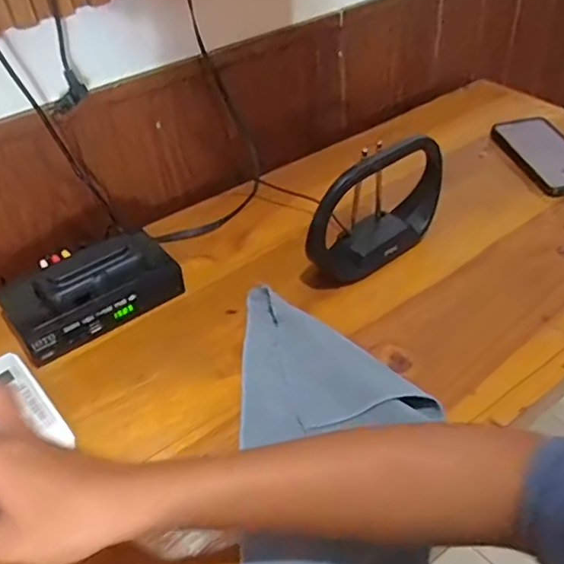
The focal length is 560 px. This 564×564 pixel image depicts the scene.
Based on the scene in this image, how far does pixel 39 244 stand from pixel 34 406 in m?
0.264

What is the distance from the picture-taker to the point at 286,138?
867 millimetres

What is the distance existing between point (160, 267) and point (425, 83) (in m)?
0.854

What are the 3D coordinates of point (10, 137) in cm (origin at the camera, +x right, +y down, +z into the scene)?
(-29.3, -15.4, 60.8)

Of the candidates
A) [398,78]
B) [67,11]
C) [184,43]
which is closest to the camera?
[67,11]

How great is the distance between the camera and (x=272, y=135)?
84.6 cm

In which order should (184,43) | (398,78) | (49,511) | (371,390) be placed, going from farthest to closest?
1. (398,78)
2. (184,43)
3. (371,390)
4. (49,511)

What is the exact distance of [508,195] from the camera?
0.722m

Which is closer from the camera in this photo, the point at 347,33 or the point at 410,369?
the point at 410,369

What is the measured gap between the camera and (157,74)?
0.687m

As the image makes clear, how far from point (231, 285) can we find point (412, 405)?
0.792ft

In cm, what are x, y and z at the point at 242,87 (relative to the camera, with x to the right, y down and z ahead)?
(-5.5, -25.7, 78.0)

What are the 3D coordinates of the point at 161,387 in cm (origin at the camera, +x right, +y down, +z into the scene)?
(-11.1, 9.7, 50.3)

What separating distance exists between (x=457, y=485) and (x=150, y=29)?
0.582 meters

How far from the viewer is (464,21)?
1.098 meters

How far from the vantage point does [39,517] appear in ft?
0.996

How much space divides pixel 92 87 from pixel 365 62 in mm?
422

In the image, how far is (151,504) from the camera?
0.317 metres

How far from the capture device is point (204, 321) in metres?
0.570

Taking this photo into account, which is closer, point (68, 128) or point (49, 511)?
point (49, 511)

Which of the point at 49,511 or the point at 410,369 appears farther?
the point at 410,369

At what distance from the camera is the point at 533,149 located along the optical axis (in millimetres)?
759

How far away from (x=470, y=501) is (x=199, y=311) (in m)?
0.345
